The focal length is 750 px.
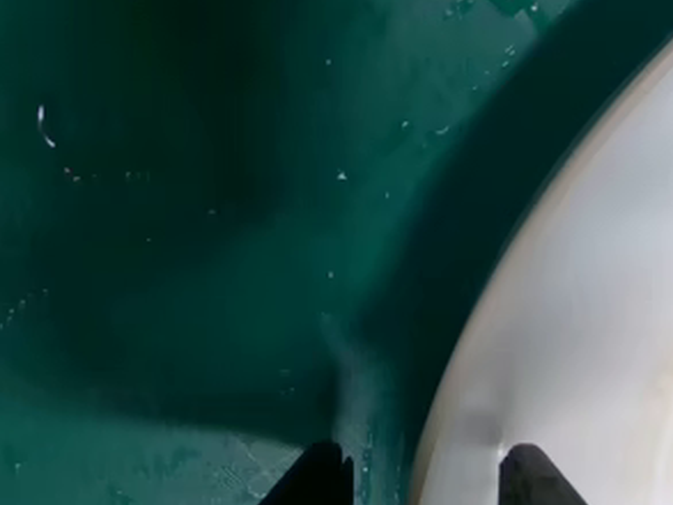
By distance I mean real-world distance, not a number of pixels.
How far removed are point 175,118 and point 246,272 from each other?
20 millimetres

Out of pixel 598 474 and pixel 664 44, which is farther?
pixel 598 474

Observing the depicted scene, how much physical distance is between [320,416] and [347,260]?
0.023 meters

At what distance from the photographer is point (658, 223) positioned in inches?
3.63

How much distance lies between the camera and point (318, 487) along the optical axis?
81 mm

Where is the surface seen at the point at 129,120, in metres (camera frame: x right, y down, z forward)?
(-0.023, -0.015, 0.087)

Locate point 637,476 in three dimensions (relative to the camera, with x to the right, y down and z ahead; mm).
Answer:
(44, 33, 106)

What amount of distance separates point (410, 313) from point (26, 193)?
48 millimetres

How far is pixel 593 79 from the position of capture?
8.6 cm

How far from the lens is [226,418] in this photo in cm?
10.1

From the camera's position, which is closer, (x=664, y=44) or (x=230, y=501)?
(x=664, y=44)

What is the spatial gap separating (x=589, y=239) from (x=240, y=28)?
1.96 inches

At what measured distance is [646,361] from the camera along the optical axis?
0.099 m

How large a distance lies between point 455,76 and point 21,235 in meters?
0.054

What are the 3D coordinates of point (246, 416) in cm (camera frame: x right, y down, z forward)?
(-1.1, 2.1, 10.2)

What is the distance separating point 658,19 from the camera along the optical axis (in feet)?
0.276

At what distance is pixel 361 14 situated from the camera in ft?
0.274

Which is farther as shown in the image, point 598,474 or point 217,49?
point 598,474

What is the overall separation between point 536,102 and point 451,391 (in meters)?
0.040

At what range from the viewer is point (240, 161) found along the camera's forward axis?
0.089 m

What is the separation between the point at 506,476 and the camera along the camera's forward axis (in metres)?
0.090
